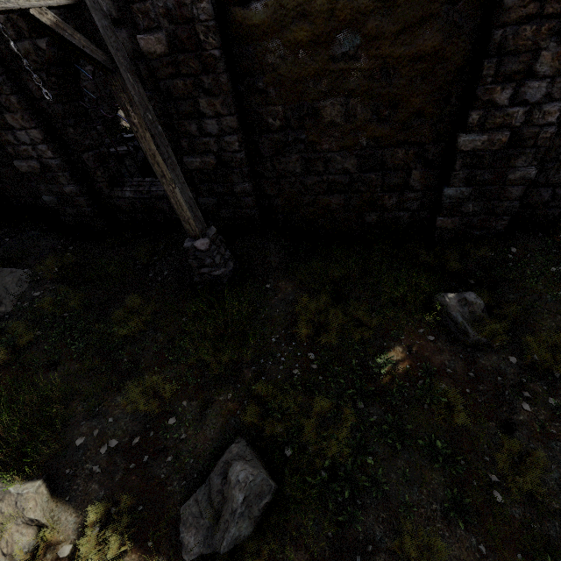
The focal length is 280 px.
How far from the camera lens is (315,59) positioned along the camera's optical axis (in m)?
4.67

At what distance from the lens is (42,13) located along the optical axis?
280 centimetres

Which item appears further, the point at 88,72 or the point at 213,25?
the point at 88,72

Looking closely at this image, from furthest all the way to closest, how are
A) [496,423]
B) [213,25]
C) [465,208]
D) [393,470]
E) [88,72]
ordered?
[88,72]
[465,208]
[213,25]
[496,423]
[393,470]

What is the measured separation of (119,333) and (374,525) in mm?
5165

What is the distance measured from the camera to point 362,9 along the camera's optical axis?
414 centimetres

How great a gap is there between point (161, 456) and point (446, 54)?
739cm

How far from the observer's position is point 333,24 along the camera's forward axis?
4.32 m

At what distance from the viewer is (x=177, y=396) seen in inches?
187

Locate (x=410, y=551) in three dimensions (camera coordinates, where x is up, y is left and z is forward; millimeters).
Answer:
(-3079, -1477, 3184)

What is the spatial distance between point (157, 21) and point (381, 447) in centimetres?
733

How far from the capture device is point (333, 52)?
4.58 meters

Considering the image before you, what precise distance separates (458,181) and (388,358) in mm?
3586

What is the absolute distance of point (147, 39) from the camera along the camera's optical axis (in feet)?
15.2

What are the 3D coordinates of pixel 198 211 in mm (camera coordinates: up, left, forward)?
(1290, 1536, 5258)

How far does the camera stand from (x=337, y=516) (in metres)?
3.56

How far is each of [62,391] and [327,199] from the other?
610 cm

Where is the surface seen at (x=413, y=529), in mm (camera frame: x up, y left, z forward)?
(-2968, -1586, 3350)

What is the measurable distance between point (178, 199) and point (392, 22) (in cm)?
426

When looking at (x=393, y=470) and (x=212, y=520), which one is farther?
(x=393, y=470)

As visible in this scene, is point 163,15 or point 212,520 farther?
point 163,15

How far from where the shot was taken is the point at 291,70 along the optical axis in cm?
485

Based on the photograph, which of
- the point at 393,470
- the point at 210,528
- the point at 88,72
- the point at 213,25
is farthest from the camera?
the point at 88,72
